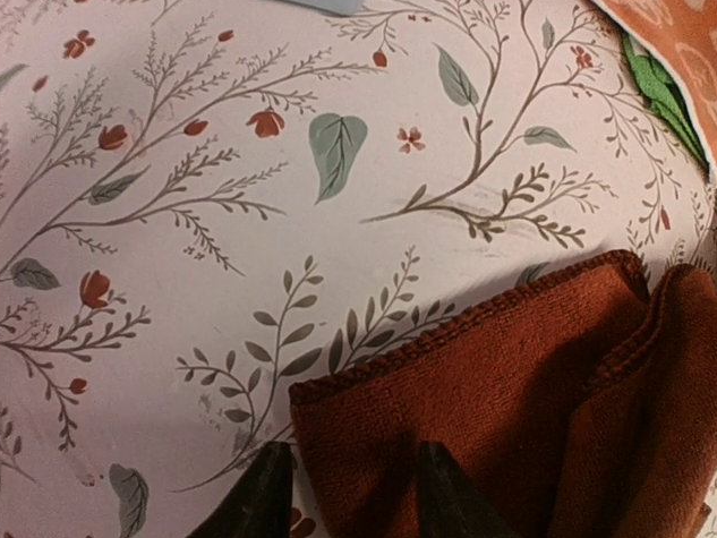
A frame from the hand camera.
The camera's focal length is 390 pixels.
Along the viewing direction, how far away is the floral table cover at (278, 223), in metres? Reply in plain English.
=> The floral table cover at (278, 223) has a depth from the camera of 0.114 m.
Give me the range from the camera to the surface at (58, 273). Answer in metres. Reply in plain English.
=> From the lens, the surface at (58, 273) is about 0.098 m away.
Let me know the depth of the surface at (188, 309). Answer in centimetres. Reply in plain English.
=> The range from the camera to the surface at (188, 309) is 10.4 cm.
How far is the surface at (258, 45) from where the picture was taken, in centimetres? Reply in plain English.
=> Along the camera's viewing axis, the surface at (258, 45) is 12.7 cm out.
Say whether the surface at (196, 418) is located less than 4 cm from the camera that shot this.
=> No
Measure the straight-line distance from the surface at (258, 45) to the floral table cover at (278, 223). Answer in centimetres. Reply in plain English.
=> The surface at (258, 45) and the floral table cover at (278, 223) sit about 7.4 cm from each other.
